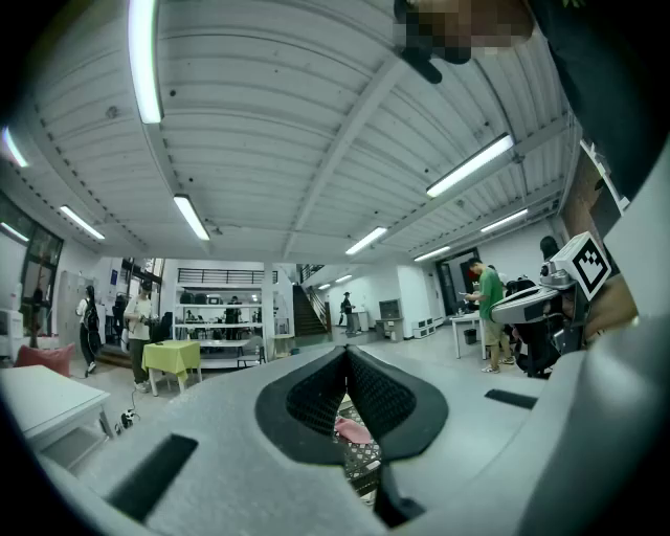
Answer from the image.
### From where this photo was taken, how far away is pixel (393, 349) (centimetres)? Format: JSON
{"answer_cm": 363.7}

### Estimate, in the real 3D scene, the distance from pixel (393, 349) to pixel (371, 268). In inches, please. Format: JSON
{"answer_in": 108.9}

